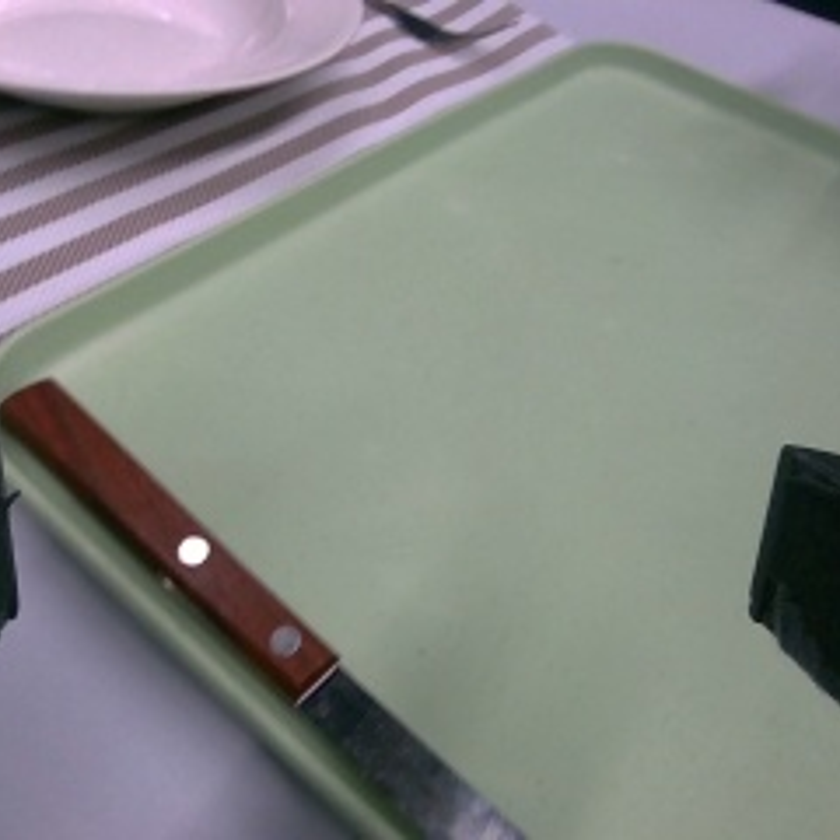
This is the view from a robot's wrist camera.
Query: I'd like to know the width of the red-brown wooden handle.
Result: 1.3 centimeters.
Query: Based on this photo, what's the distance between the red-brown wooden handle at pixel (43, 414) and the wood-handled knife at pixel (435, 799)?
Result: 12.1 centimeters.
Query: If I'm looking through this camera, how far away is the red-brown wooden handle?
Result: 18.3 centimeters.
Query: What depth would a depth sensor at the camera report for the wood-handled knife?
Result: 14.2 centimeters.
